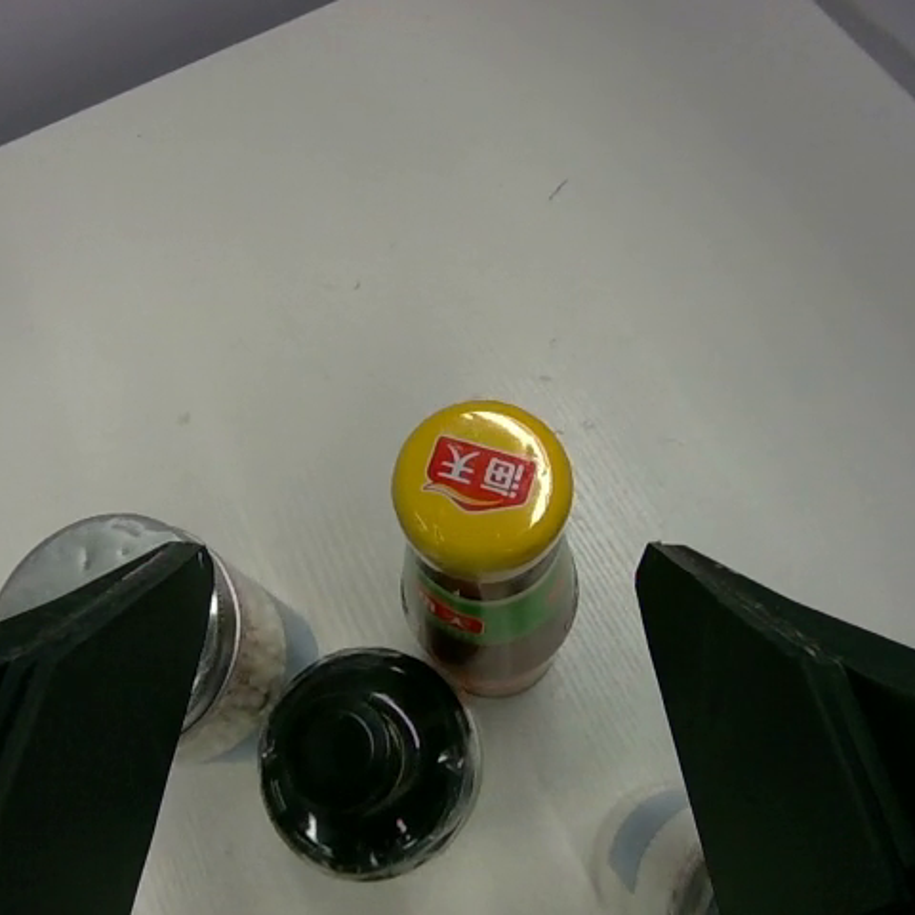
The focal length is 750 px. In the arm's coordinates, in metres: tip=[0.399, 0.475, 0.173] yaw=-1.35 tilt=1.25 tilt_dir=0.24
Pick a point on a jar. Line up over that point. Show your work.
Jar: at (485, 467)
Going straight down, the gripper lands at: (420, 559)
Gap right in the picture ≈ 0.013 m
Gap up in the picture ≈ 0.011 m
Picture right, in the arm's axes = (cos(yaw), sin(yaw)) = (cos(-1.35), sin(-1.35)) = (0.219, -0.976)
Picture up, in the arm's axes = (-sin(yaw), cos(yaw)) = (0.976, 0.219)
Move = gap right · picture right + gap up · picture up = 0.013 · (0.219, -0.976) + 0.011 · (0.976, 0.219) = (0.014, -0.010) m
New position = tip + move = (0.399, 0.475) + (0.014, -0.010) = (0.413, 0.465) m
Length of the move = √(0.014² + (-0.010)²) = 0.017 m
Already lined up (within 0.02 m)? 0.017 < 0.02, so yes
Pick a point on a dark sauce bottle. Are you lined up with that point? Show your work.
Dark sauce bottle: at (370, 738)
Going straight down, the gripper lands at: (420, 559)
Gap right in the picture ≈ -0.014 m
Gap up in the picture ≈ -0.033 m
Picture right, in the arm's axes = (cos(yaw), sin(yaw)) = (cos(-1.35), sin(-1.35)) = (0.219, -0.976)
Picture up, in the arm's axes = (-sin(yaw), cos(yaw)) = (0.976, 0.219)
Move = gap right · picture right + gap up · picture up = -0.014 · (0.219, -0.976) + (-0.033) · (0.976, 0.219) = (-0.035, 0.006) m
New position = tip + move = (0.399, 0.475) + (-0.035, 0.006) = (0.364, 0.481) m
Length of the move = √((-0.035)² + 0.006²) = 0.036 m
Lined up (within 0.02 m)? 0.036 ≥ 0.02, so no
